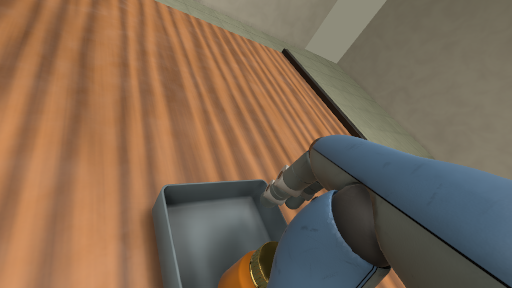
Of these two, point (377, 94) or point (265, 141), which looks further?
point (377, 94)

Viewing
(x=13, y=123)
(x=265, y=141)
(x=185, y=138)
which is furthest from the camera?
(x=265, y=141)

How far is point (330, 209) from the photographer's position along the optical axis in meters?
0.111

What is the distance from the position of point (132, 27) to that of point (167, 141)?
0.388m

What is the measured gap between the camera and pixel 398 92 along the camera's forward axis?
5.575 meters

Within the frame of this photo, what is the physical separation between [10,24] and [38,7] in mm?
96

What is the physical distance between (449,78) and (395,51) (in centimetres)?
138.0

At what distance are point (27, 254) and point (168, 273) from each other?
0.409ft

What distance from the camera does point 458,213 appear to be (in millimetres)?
69

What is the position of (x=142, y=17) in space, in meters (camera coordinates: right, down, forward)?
(-0.318, -0.355, 0.651)

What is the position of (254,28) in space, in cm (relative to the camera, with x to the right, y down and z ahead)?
(-3.1, -241.0, 484.4)

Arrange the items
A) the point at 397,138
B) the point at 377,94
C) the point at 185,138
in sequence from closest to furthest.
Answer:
the point at 185,138 → the point at 397,138 → the point at 377,94

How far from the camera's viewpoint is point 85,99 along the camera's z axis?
359 millimetres

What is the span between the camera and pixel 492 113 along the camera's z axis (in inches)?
169.42

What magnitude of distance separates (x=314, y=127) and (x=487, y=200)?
0.673 meters

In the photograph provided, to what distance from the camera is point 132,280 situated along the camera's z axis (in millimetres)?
235

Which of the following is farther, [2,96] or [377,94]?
[377,94]

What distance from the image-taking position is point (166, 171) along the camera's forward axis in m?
0.344

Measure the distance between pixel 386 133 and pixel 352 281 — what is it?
4935 millimetres

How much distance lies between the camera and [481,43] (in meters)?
4.469

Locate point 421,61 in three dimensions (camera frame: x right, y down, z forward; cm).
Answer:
(373.1, -186.0, 523.4)

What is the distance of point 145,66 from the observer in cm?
49.8
